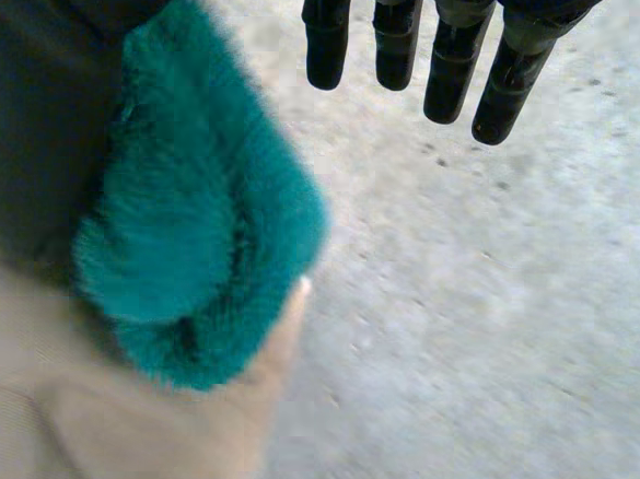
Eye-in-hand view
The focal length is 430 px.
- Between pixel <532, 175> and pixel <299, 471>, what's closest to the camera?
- pixel <532, 175>
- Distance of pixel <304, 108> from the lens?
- roughly 51.6 centimetres
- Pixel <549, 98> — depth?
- roughly 47.5 centimetres
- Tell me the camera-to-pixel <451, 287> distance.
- roughly 52.2 centimetres
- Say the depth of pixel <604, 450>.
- roughly 52.3 centimetres
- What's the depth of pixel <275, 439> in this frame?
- roughly 59.2 centimetres
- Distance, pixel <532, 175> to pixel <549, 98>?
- roughly 8.4 centimetres
